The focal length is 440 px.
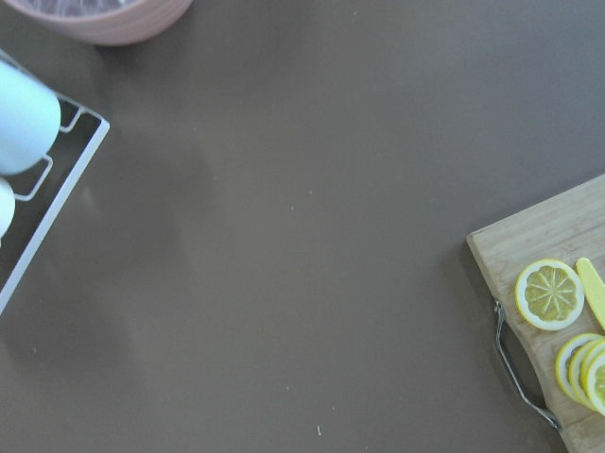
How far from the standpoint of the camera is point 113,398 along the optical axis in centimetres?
38.4

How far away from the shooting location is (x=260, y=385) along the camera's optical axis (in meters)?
0.38

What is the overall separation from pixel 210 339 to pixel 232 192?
0.14m

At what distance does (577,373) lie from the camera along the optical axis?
1.134ft

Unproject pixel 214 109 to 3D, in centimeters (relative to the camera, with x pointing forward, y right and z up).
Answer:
(42.4, -8.6, 11.6)

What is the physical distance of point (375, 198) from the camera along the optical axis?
0.41 m

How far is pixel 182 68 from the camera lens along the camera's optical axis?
43.2 centimetres

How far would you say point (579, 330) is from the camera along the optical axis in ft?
1.20

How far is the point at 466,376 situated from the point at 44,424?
36.9 centimetres

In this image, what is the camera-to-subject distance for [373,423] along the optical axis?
375 mm

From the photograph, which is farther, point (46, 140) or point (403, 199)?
point (403, 199)

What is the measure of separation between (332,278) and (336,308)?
2.6 cm

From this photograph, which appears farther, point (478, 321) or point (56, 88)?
point (56, 88)

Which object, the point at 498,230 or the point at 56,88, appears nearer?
the point at 498,230

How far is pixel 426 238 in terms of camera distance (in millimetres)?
399

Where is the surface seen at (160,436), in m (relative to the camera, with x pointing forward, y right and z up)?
(0.378, -0.123, -0.179)

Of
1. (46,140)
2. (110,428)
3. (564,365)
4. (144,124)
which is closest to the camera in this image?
(46,140)

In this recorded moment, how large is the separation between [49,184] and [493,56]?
442 millimetres

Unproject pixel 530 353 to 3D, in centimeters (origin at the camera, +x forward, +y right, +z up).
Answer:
(37.1, 19.2, -10.5)

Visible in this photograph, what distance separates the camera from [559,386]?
36.1 cm

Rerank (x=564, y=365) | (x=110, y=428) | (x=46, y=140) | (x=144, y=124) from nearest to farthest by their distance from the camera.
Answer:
(x=46, y=140), (x=564, y=365), (x=110, y=428), (x=144, y=124)

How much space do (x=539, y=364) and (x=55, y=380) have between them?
41.7 cm

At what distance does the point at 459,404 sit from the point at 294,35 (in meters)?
0.38
